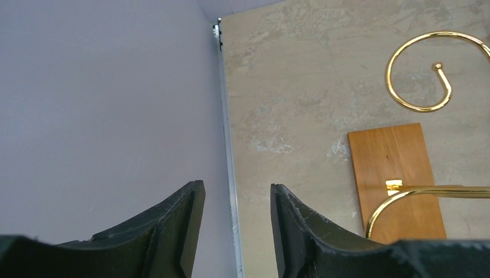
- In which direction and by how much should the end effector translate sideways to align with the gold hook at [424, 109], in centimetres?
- 32.3 centimetres to the right.
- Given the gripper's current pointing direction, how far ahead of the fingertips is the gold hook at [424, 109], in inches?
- Roughly 9.9 inches.
